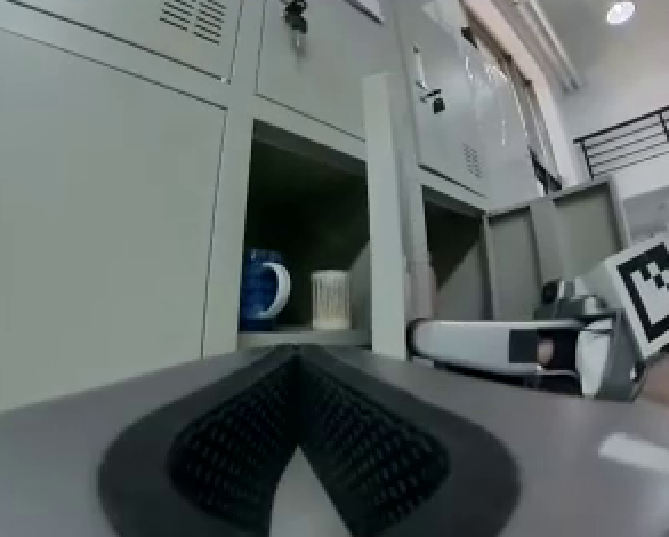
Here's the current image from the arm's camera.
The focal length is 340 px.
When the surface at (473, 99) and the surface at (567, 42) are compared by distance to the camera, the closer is the surface at (473, 99).
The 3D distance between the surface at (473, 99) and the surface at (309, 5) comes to 53.1 cm.
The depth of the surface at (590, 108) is 489.9 cm.
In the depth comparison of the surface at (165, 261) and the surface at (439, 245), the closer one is the surface at (165, 261).
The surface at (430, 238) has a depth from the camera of 79.3 cm.
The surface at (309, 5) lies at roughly 38.7 cm from the camera.
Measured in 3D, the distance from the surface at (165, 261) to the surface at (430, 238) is 65.1 cm.
